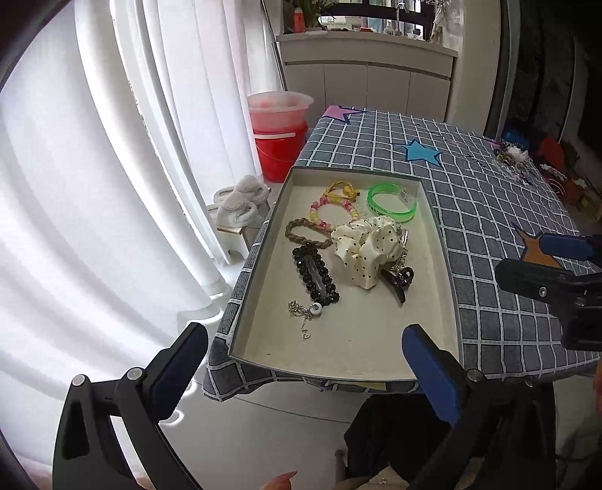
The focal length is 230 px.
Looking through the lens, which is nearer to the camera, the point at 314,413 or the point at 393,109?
the point at 314,413

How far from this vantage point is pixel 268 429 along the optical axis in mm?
614

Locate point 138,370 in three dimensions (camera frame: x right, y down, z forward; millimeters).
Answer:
(-61, 42, 63)

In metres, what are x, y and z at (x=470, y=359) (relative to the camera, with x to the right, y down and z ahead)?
(0.183, 0.111, 0.187)

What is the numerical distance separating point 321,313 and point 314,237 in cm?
10.5

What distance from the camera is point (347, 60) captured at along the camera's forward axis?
3.586 feet

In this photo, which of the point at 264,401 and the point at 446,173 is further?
the point at 264,401

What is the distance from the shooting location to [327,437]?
0.585 meters

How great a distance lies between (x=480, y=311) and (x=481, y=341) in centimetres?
3.9

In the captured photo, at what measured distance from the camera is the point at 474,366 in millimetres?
182

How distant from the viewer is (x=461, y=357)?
0.164 meters

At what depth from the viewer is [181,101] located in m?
0.538

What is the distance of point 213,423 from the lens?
24.57 inches

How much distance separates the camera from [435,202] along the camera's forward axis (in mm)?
335

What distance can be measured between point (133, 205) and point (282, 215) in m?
0.372

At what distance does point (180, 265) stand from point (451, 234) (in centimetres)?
66.5

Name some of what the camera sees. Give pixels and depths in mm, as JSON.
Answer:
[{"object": "tray", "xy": [430, 264], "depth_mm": 264}]
